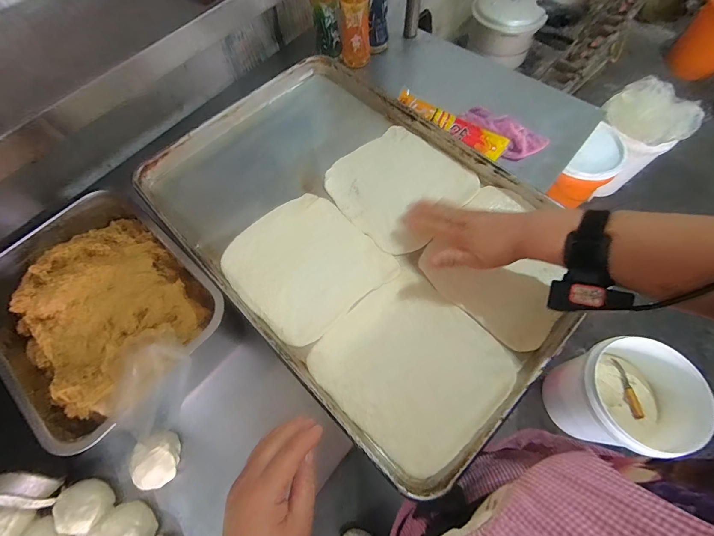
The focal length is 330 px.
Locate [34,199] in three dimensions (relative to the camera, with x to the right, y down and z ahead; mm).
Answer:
(-689, -146, 712)

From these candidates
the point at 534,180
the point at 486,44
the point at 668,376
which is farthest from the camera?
the point at 486,44

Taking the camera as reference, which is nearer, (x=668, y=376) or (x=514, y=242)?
(x=514, y=242)

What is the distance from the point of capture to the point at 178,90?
0.833 metres

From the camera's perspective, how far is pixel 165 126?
2.816 ft

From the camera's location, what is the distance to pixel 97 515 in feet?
1.506

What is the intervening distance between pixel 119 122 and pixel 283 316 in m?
0.695

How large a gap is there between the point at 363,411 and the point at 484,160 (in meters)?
0.388

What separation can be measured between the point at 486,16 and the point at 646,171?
1.132 meters

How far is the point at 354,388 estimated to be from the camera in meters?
0.389

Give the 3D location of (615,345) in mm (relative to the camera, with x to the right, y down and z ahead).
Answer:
(880, 265, 1134)

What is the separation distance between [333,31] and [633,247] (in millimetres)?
813

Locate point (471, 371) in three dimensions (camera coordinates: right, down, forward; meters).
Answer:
(0.137, 0.125, 0.401)

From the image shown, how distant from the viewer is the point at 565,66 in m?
1.581

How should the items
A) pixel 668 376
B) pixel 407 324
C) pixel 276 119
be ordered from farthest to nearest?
pixel 668 376 > pixel 276 119 > pixel 407 324

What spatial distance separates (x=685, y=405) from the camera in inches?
39.39

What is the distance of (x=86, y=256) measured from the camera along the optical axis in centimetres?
51.6

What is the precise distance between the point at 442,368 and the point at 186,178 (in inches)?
19.05

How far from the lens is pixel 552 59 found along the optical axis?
4.756 feet

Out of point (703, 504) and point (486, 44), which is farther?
point (486, 44)

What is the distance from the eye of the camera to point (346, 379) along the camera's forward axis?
0.395 meters

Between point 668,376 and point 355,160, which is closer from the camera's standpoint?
point 355,160

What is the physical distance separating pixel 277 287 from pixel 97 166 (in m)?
0.645
